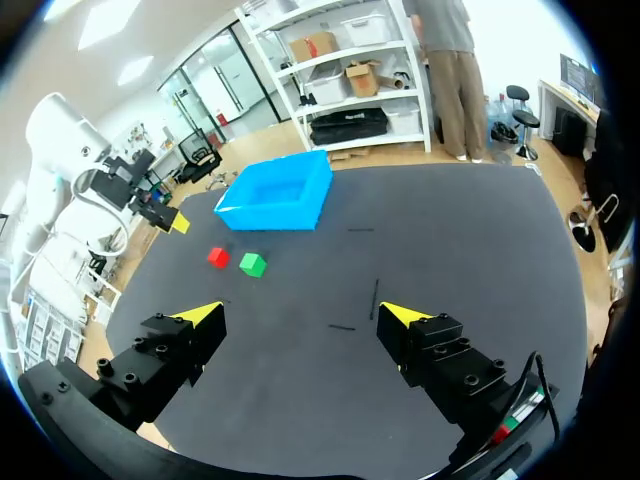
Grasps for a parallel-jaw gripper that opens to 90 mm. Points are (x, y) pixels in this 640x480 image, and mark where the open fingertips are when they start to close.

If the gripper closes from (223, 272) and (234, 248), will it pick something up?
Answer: No

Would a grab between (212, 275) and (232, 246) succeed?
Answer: Yes

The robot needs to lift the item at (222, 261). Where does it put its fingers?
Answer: [[212, 269], [229, 249]]

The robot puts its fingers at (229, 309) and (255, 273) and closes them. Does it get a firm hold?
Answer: No

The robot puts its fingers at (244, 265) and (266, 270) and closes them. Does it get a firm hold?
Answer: Yes

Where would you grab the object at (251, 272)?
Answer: [[249, 280], [264, 256]]

